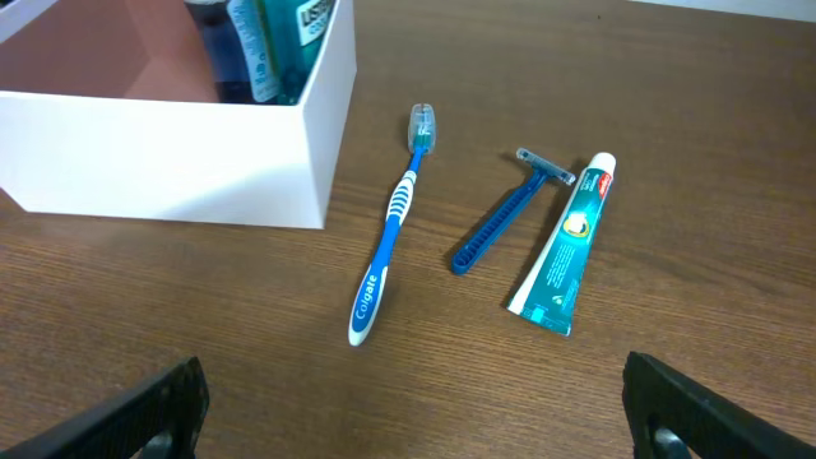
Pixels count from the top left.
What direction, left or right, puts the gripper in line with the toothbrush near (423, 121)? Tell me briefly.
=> Should be right.
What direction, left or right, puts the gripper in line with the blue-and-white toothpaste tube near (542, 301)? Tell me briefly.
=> Should be right.
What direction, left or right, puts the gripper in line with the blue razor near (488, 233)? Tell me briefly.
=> Should be right.
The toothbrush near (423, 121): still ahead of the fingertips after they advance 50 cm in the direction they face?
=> No.
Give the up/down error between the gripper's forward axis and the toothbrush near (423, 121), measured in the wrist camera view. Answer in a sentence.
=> I'd say 1.5 cm up.
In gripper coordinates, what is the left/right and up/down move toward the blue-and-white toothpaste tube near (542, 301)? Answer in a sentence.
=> Shift 7.7 cm right and 6.3 cm down.
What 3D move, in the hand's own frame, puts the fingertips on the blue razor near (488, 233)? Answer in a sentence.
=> It's 5.3 cm right, 4.2 cm down and 16.7 cm forward in the gripper's frame.
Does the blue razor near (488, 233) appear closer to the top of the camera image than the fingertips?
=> Yes.
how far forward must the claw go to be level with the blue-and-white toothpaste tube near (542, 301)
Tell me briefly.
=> Roughly 12.3 cm ahead of the tips.
